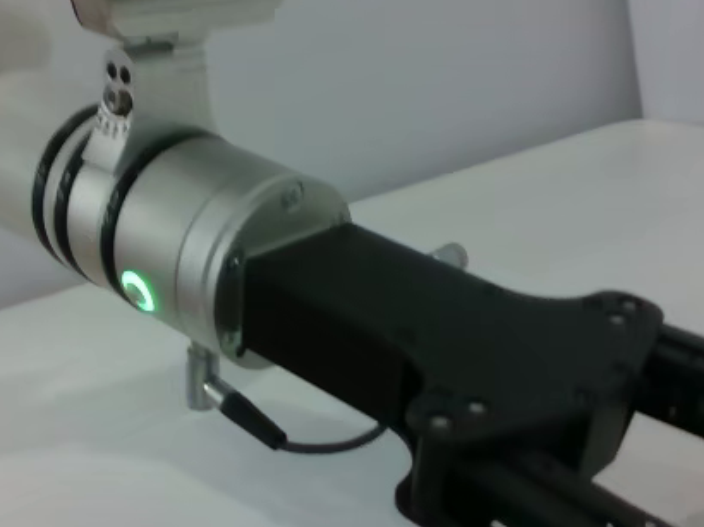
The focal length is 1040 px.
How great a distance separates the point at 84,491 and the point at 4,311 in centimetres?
29.7

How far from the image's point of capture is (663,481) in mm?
338

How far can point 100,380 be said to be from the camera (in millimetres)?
538

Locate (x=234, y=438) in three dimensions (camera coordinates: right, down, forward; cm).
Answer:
(-5.1, 7.5, 44.2)

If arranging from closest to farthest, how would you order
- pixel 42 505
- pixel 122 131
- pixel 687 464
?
pixel 122 131 < pixel 687 464 < pixel 42 505

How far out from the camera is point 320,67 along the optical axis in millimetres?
722

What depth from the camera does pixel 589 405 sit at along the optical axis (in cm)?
20.6

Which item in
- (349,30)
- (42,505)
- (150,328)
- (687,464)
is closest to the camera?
(687,464)

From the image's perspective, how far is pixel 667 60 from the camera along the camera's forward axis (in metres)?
0.76

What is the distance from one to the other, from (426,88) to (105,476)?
0.42 meters

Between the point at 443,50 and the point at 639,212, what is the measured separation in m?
0.21

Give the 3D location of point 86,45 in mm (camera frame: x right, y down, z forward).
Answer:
(-170, -139, 666)

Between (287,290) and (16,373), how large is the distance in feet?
1.24

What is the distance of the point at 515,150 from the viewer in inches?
31.19

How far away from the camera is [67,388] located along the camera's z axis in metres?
0.53

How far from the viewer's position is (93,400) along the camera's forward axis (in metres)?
0.51

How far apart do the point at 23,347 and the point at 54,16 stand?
211 millimetres

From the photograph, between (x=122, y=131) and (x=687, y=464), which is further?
(x=687, y=464)

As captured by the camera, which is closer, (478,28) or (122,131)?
(122,131)

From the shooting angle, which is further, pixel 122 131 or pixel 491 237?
pixel 491 237

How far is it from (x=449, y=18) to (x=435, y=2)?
0.050ft

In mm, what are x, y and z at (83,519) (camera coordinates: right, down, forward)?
(-105, 100, 399)

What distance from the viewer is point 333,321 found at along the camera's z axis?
9.12 inches
